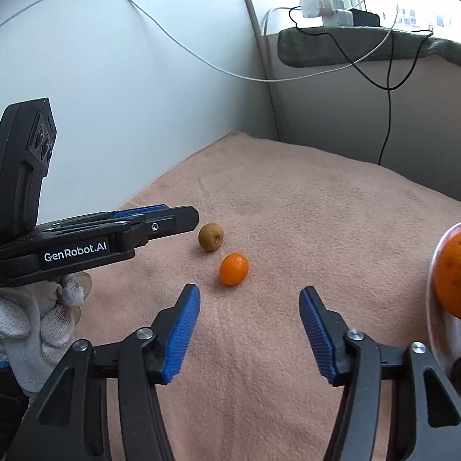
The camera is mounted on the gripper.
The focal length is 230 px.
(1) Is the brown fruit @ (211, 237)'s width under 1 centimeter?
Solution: No.
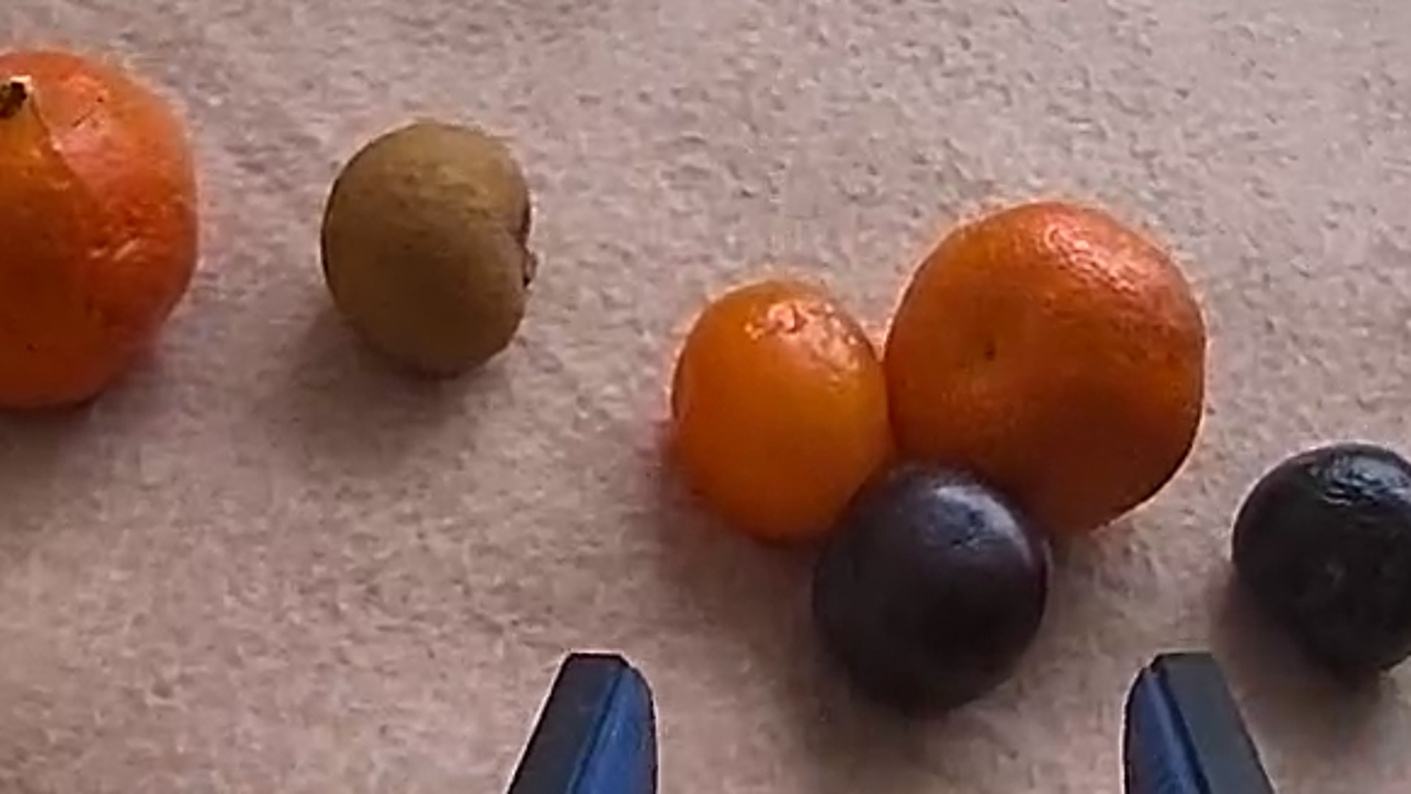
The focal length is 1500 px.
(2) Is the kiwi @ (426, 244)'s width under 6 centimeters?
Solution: Yes.
